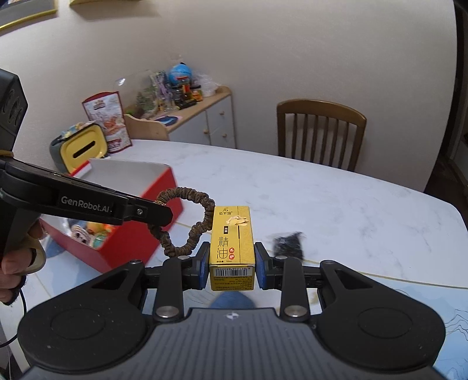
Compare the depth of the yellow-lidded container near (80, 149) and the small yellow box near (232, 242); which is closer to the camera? the small yellow box
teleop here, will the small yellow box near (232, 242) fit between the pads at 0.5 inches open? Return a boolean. false
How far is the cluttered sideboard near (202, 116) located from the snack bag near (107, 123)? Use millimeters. 433 millimeters
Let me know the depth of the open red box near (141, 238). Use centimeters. 33.3 centimeters
